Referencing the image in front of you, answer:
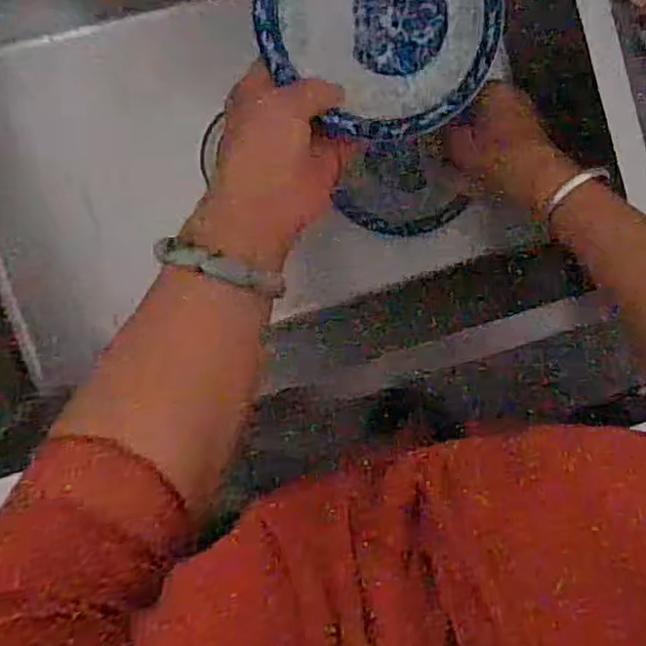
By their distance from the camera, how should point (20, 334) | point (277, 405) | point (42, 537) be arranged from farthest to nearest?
point (20, 334) > point (277, 405) > point (42, 537)

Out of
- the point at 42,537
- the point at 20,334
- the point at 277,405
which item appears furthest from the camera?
the point at 20,334

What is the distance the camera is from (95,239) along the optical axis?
0.691 metres

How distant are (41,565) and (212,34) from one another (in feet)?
1.613

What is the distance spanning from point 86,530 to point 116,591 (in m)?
0.030

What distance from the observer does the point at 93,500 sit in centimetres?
32.7

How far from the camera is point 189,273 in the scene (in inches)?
14.45

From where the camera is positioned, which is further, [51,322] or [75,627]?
[51,322]

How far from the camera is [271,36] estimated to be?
41.1cm

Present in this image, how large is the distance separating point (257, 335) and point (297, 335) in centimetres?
2.5

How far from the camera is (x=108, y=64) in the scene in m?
0.630

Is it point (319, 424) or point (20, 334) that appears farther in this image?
point (20, 334)

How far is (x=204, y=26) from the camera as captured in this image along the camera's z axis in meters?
0.637

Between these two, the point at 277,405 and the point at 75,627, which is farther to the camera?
the point at 277,405

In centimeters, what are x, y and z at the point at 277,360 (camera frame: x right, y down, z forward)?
(-2.1, 1.8, 38.5)

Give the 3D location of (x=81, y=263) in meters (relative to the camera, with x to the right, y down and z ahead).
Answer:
(-0.215, -0.062, 0.690)

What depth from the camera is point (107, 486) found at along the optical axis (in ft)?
1.082

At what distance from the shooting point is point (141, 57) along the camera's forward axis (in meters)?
0.638

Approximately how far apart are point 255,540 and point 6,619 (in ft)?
0.340

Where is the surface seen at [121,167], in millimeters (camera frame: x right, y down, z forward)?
(-184, -153, 679)

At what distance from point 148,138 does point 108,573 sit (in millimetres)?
457

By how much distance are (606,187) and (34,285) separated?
0.510m

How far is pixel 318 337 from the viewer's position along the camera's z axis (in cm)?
39.8
